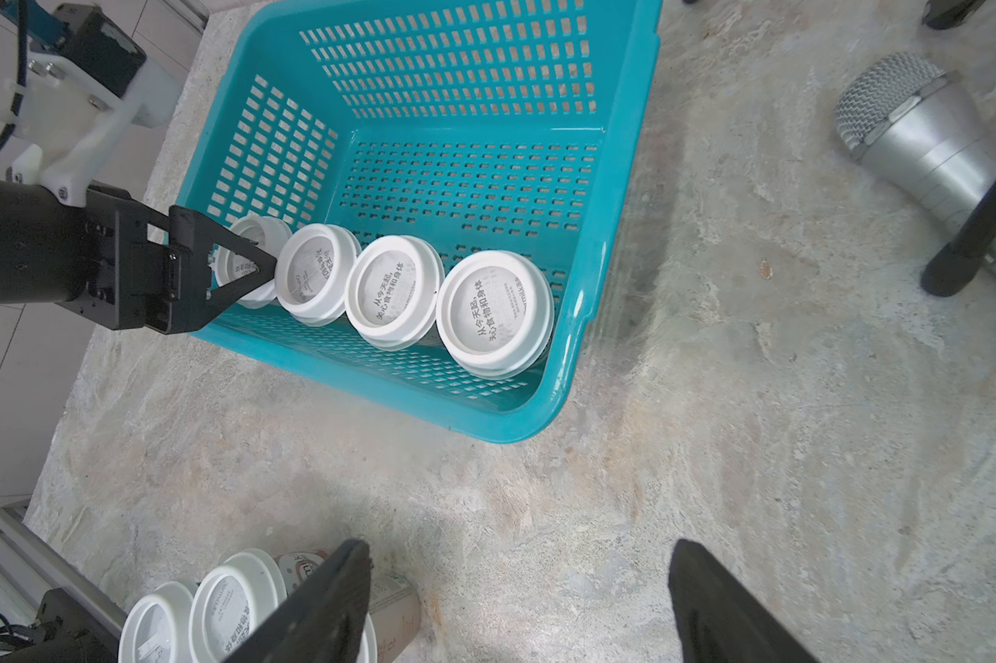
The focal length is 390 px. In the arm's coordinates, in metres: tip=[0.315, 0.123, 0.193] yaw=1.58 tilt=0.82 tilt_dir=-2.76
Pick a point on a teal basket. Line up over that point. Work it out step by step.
Teal basket: at (428, 104)
Spot straight below the gripper: (622, 493)
Offset right in the picture ≈ -0.144 m
Offset up in the picture ≈ 0.304 m
Picture right, in the arm's axes = (cos(yaw), sin(yaw)) = (cos(1.58), sin(1.58)) = (-0.009, 1.000)
Picture up, in the arm's axes = (-sin(yaw), cos(yaw)) = (-1.000, -0.009)
Move = offset right × picture right + offset up × picture up = -0.144 × (-0.009, 1.000) + 0.304 × (-1.000, -0.009) = (-0.303, -0.147) m
Goal = tip + move = (0.315, 0.123) + (-0.303, -0.147) = (0.012, -0.024) m
Distance to move = √((-0.303)² + (-0.147)²) = 0.337 m
Lined up already (within 0.02 m)? 0.337 ≥ 0.02, so no
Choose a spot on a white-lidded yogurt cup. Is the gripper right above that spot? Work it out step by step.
White-lidded yogurt cup: at (393, 281)
Spot straight below the gripper: (622, 493)
Offset right in the picture ≈ -0.136 m
Offset up in the picture ≈ 0.128 m
Picture right, in the arm's axes = (cos(yaw), sin(yaw)) = (cos(1.58), sin(1.58)) = (-0.009, 1.000)
Picture up, in the arm's axes = (-sin(yaw), cos(yaw)) = (-1.000, -0.009)
Move = offset right × picture right + offset up × picture up = -0.136 × (-0.009, 1.000) + 0.128 × (-1.000, -0.009) = (-0.127, -0.137) m
Goal = tip + move = (0.315, 0.123) + (-0.127, -0.137) = (0.188, -0.014) m
Distance to move = √((-0.127)² + (-0.137)²) = 0.187 m
Lined up (within 0.02 m)? 0.187 ≥ 0.02, so no
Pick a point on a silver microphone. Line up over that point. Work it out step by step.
Silver microphone: at (912, 131)
Spot straight below the gripper: (622, 493)
Offset right in the picture ≈ 0.166 m
Offset up in the picture ≈ 0.174 m
Picture right, in the arm's axes = (cos(yaw), sin(yaw)) = (cos(1.58), sin(1.58)) = (-0.009, 1.000)
Picture up, in the arm's axes = (-sin(yaw), cos(yaw)) = (-1.000, -0.009)
Move = offset right × picture right + offset up × picture up = 0.166 × (-0.009, 1.000) + 0.174 × (-1.000, -0.009) = (-0.175, 0.164) m
Goal = tip + move = (0.315, 0.123) + (-0.175, 0.164) = (0.140, 0.287) m
Distance to move = √((-0.175)² + 0.164²) = 0.240 m
Lined up already (within 0.02 m)? 0.240 ≥ 0.02, so no
